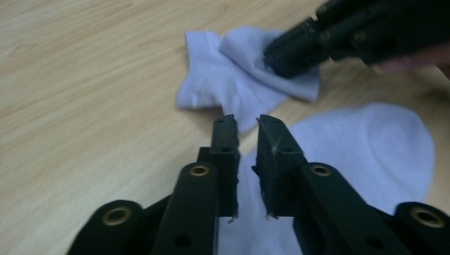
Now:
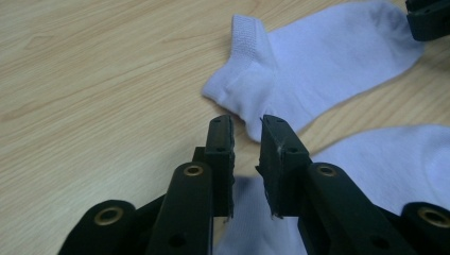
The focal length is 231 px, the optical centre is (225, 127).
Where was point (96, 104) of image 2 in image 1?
[77, 102]
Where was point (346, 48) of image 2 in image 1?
hidden
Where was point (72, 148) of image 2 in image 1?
[55, 141]
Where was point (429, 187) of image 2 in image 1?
[373, 155]
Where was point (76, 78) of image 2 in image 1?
[59, 79]
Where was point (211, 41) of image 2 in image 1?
[184, 42]
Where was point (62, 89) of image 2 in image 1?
[45, 90]
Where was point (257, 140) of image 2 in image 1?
hidden
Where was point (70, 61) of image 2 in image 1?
[53, 65]
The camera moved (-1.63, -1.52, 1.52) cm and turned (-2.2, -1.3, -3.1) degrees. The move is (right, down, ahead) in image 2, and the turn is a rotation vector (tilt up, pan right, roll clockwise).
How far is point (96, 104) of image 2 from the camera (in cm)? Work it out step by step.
Same point in image 1: (77, 102)
Lens distortion: small
With the camera's turn undone = (77, 102) rotated by (2.2, 1.3, 3.1) degrees = (85, 86)
Disparity in y = 86 - 104 = -18 px
Pixels from centre = 86 - 127 = -41 px
Depth = (focal length × move down - pixels from centre × move ahead) / disparity = (231 × (-1.52) - (-41) × 1.52) / (-18) = (-351.12 - (-62.32)) / (-18) = -288.8 / (-18) = 16.0 cm
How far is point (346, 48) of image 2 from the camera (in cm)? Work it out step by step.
Same point in image 1: hidden, so can't triangulate
Estimated depth ≈ 18.7 cm
